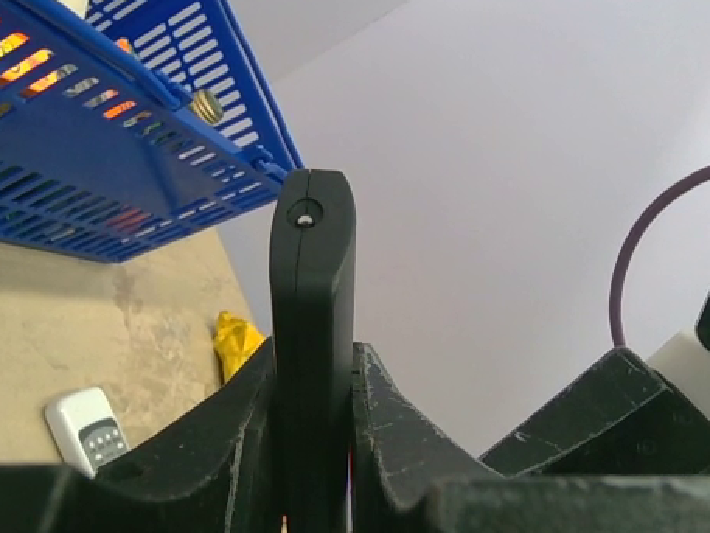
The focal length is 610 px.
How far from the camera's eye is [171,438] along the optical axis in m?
0.087

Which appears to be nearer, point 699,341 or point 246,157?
point 699,341

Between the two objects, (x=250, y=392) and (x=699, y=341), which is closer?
(x=250, y=392)

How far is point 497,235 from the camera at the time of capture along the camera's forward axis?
831mm

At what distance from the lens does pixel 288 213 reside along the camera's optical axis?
96 mm

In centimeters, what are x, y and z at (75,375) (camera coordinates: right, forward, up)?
(-21.7, 46.8, -8.4)

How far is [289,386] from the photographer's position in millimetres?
96

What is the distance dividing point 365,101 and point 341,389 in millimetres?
851

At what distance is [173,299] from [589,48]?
0.647m

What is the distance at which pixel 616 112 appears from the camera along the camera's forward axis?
81.0cm

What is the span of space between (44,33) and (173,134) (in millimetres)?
128

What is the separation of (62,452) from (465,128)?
660mm

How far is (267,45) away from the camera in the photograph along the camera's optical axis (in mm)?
860

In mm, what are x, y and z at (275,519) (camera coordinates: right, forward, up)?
(-15, 115, -48)

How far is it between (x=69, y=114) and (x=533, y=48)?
27.59 inches

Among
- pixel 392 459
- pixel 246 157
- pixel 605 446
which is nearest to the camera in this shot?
pixel 392 459

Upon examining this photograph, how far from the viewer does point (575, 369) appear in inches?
30.77

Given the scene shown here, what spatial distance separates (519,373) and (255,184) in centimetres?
46.7

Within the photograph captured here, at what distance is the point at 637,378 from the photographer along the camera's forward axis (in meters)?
0.194

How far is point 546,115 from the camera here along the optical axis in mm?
835

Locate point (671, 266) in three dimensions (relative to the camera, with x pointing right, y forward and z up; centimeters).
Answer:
(40.4, 76.8, 0.0)

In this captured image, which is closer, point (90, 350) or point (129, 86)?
point (129, 86)

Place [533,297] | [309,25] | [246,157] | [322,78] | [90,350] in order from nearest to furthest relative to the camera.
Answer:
[246,157] < [90,350] < [533,297] < [309,25] < [322,78]
